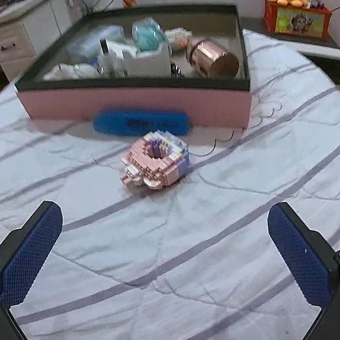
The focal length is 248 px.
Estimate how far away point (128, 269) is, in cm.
16.3
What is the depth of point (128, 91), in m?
0.245
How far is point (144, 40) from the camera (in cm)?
32.8
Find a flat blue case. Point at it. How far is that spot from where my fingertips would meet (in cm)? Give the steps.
Where the fingertips would meet: at (165, 202), depth ~ 12.9 cm
Flat blue case: at (140, 122), depth ~ 25.2 cm
Ahead = object depth - fingertip depth = 25.2 - 12.9 = 12.3 cm
Right of the fingertips ~ -2.4 cm
Down from the fingertips ~ -4.9 cm
Total distance = sqrt(ahead**2 + right**2 + down**2) = sqrt(12.3**2 + (-2.4)**2 + (-4.9)**2) = 13.5 cm
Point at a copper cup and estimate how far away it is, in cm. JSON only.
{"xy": [213, 57], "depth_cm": 27.1}
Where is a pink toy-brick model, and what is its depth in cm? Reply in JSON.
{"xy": [155, 163], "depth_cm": 20.4}
